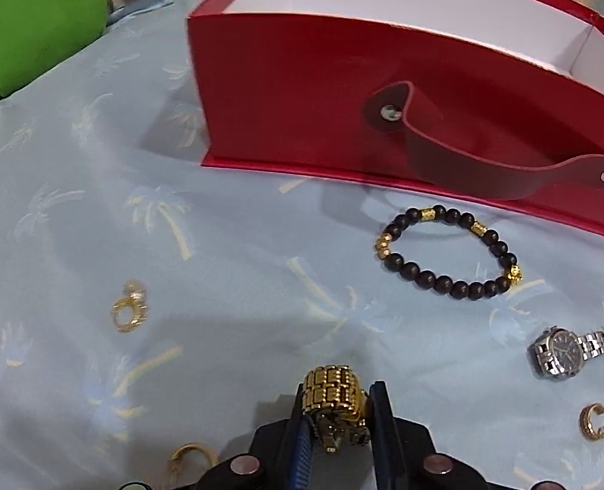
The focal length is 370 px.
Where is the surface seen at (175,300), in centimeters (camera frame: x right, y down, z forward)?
(-5.4, 2.2, 15.0)

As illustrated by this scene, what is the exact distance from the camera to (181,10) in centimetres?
34.6

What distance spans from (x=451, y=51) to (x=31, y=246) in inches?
8.94

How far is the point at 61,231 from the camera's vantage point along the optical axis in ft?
0.574

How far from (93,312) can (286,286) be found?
8.8cm

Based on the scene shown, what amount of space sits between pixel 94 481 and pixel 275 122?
17.8 centimetres

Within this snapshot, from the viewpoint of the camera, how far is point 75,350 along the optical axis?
13.4cm

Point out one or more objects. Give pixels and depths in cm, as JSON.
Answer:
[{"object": "bed", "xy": [37, 364], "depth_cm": 12.8}, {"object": "gold watch", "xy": [330, 397], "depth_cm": 9.6}]

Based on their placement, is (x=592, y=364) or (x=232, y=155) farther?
(x=232, y=155)

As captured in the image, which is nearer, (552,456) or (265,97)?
(552,456)

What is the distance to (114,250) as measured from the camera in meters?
0.166

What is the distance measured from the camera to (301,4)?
330mm

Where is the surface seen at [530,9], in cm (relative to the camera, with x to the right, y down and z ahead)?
(21.9, -25.3, 27.2)

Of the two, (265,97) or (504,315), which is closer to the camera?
(504,315)

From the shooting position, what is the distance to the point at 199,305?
0.149 m

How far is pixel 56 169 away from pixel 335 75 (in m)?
0.187

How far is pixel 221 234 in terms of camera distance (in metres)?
0.171

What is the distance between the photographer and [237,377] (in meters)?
0.130
